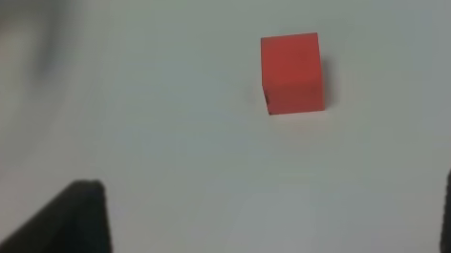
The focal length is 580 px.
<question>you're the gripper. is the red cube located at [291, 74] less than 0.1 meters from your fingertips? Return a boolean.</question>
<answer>false</answer>
